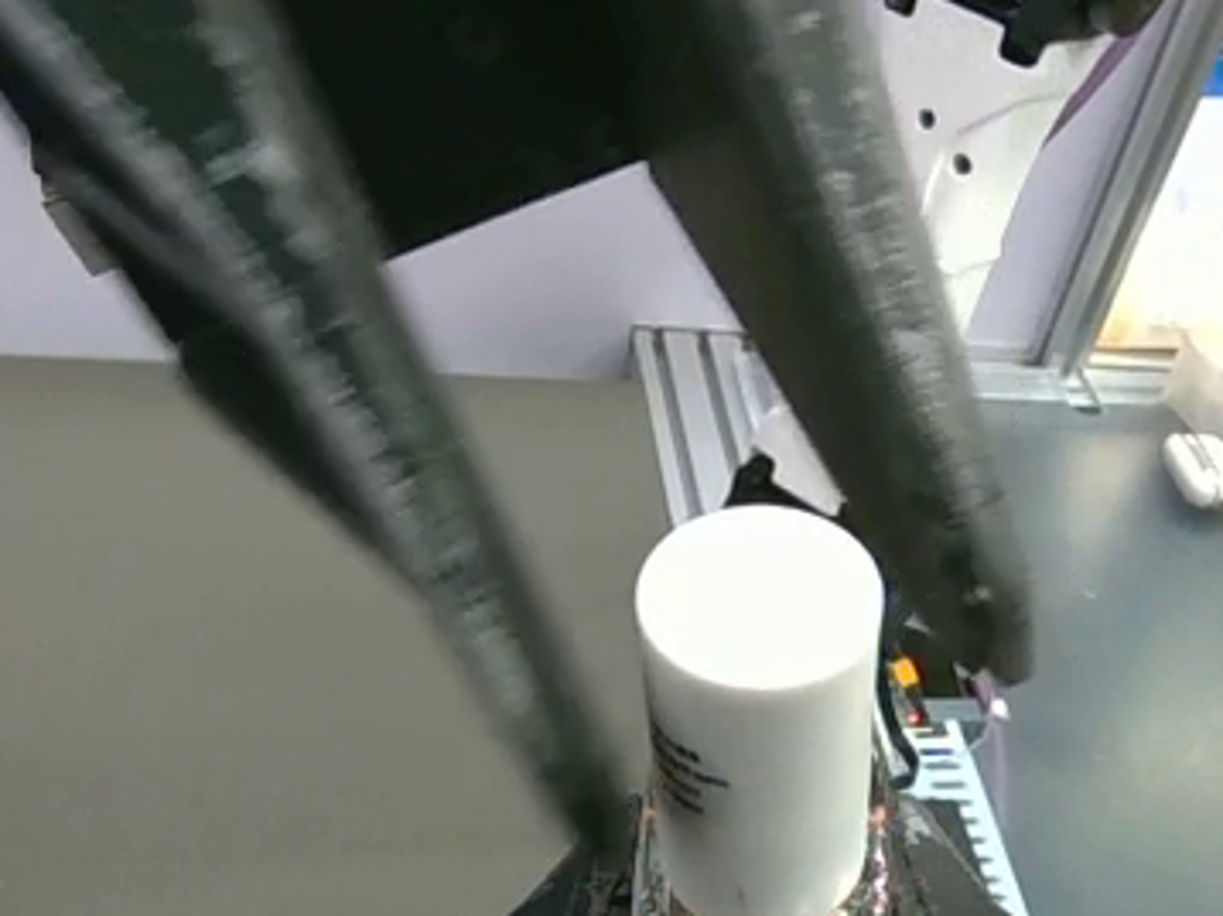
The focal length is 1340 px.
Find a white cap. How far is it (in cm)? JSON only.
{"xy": [756, 599], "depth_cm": 8.0}
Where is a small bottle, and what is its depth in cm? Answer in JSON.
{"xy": [763, 832], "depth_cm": 8.7}
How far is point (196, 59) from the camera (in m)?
0.080
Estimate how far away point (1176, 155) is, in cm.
82.2
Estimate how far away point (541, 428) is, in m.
0.787
